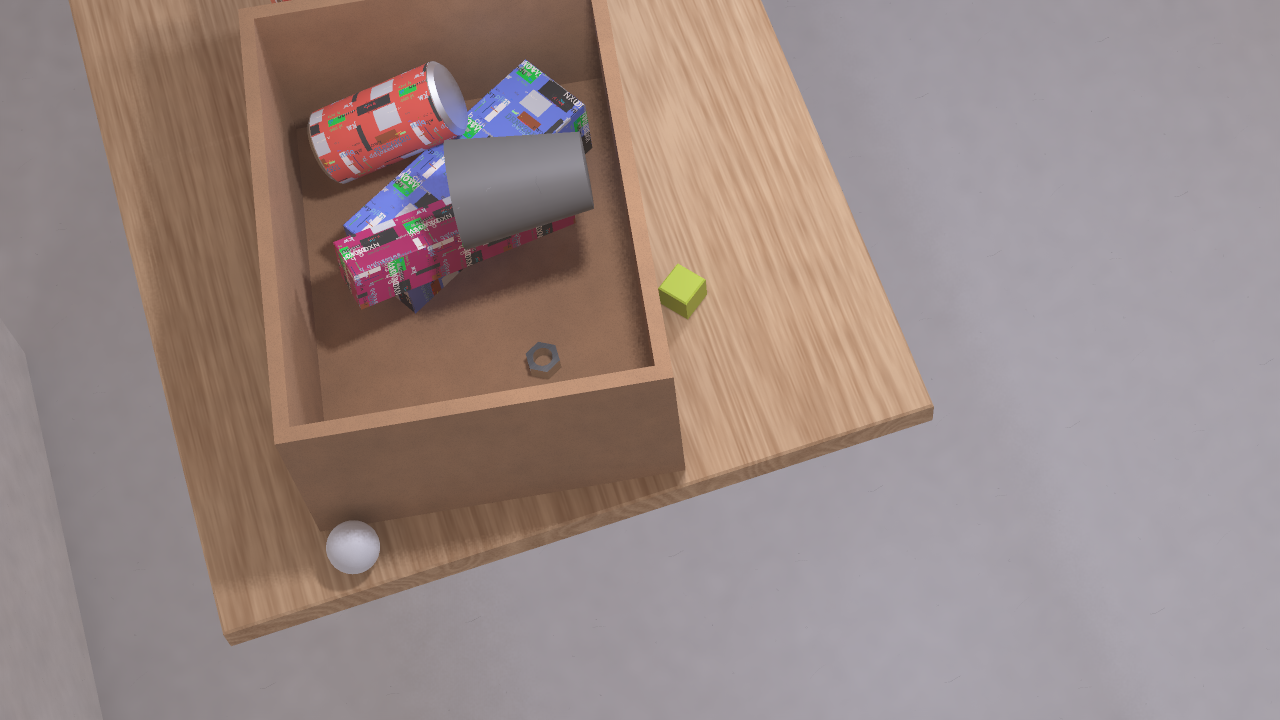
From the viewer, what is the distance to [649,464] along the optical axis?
5.841 feet

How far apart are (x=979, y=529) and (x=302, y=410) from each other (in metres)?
1.237

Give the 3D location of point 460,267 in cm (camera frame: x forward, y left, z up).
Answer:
(181.3, 14.6, 7.5)

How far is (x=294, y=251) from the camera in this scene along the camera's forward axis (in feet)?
6.016

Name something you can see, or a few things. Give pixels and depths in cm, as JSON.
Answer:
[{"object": "can", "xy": [387, 122], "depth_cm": 183.6}, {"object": "cube", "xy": [682, 291], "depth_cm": 184.2}]

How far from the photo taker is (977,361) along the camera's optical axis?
2.853 meters

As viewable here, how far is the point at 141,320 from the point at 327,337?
45.83 inches

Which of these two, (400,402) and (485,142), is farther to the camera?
(400,402)

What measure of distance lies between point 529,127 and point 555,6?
104mm

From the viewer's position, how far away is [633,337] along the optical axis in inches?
73.04

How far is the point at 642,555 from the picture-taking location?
2.766 meters

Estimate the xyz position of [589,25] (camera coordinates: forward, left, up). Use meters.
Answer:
(1.902, 0.043, 0.286)

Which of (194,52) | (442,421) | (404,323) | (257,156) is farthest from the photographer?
(194,52)

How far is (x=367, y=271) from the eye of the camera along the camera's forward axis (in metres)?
1.768

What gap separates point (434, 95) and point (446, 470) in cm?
31.7

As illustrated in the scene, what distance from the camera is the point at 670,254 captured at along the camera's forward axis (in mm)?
1892

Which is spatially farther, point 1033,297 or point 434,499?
point 1033,297

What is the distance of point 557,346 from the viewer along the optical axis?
1857 mm
